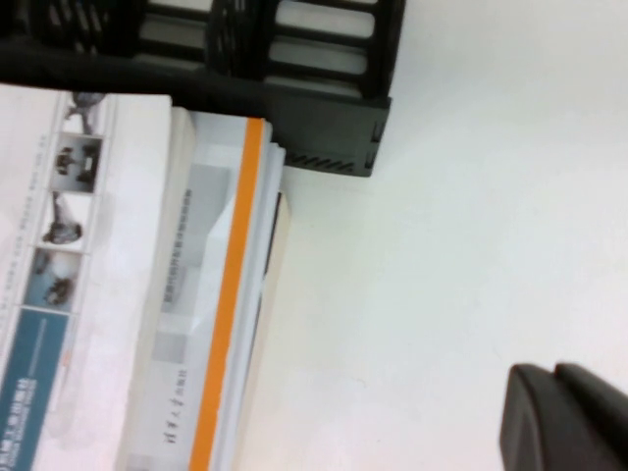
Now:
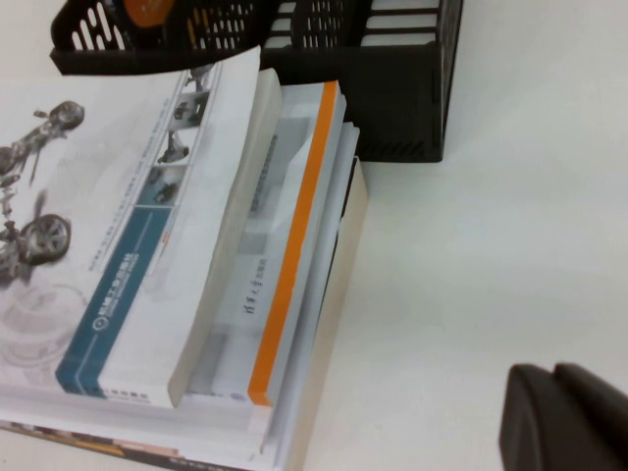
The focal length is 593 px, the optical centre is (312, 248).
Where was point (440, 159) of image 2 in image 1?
[369, 174]
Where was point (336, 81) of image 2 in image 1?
[261, 119]
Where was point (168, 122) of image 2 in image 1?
[49, 176]
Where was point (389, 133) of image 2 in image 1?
[316, 151]
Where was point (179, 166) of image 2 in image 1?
[71, 252]
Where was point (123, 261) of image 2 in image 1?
[17, 389]
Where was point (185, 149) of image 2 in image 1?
[78, 227]
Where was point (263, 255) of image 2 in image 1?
[183, 364]
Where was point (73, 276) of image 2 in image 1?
out of view
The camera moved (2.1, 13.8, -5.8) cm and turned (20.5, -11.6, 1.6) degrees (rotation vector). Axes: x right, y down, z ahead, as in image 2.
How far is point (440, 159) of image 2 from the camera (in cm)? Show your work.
In image 1: (369, 174)
Lens distortion: small
Corrected for the turn = (369, 174) rotated by (-20.5, 11.6, -1.6) degrees = (499, 388)
Parallax in y = 388 - 159 = 229 px
Pixels from centre = 388 - 248 = 140 px
Depth = (focal length × move down - pixels from centre × move ahead) / parallax = (593 × 13.8 - 140 × (-5.8)) / 229 = (8183.4 - (-812)) / 229 = 8995.4 / 229 = 39.3 cm
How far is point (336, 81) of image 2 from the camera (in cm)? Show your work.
In image 1: (261, 119)
Lens distortion: small
Corrected for the turn = (261, 119) rotated by (-20.5, 11.6, -1.6) degrees = (382, 334)
Parallax in y = 334 - 81 = 253 px
Pixels from centre = 334 - 248 = 86 px
Depth = (focal length × move down - pixels from centre × move ahead) / parallax = (593 × 13.8 - 86 × (-5.8)) / 253 = (8183.4 - (-498.8)) / 253 = 8682.2 / 253 = 34.3 cm
